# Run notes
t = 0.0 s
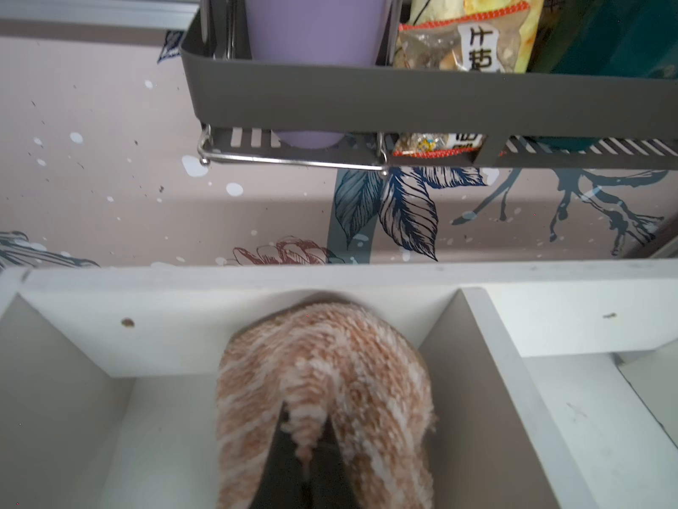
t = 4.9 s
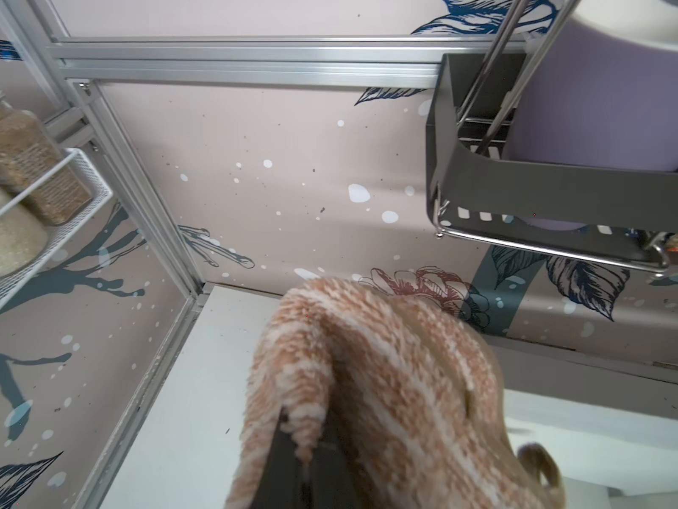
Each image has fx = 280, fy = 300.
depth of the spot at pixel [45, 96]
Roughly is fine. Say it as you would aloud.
twenty-nine centimetres
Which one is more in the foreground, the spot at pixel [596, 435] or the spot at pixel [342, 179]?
the spot at pixel [596, 435]
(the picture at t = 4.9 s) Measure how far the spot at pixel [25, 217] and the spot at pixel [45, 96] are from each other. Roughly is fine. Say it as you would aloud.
eighteen centimetres
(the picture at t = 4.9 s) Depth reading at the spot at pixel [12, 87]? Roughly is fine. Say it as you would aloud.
twenty-six centimetres
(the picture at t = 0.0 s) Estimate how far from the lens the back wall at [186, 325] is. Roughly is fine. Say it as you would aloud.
twelve centimetres
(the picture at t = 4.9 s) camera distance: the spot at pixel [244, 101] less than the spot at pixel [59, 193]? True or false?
false
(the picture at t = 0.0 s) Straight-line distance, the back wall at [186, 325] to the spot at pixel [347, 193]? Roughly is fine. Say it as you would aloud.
thirty-five centimetres
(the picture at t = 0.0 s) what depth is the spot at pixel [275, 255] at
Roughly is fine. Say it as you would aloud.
fifty centimetres
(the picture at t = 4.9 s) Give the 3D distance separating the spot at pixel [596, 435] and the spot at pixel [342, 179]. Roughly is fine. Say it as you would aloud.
thirty-three centimetres
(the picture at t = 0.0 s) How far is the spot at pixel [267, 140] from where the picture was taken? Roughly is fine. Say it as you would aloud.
eighteen centimetres
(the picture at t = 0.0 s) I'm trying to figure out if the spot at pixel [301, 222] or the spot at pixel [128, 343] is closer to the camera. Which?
the spot at pixel [128, 343]
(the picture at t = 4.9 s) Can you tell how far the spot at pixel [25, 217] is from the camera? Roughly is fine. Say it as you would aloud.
twenty-one centimetres
